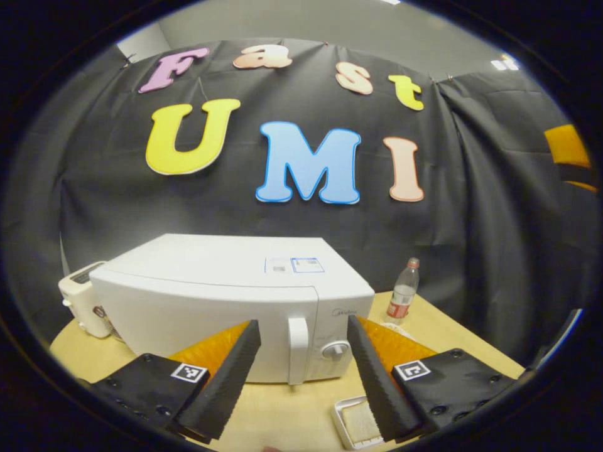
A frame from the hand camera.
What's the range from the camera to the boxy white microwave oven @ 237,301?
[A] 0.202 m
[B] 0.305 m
A
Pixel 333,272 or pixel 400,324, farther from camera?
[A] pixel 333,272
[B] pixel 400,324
B
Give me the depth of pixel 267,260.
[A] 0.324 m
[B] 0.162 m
A
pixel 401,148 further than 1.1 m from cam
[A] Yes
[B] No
B
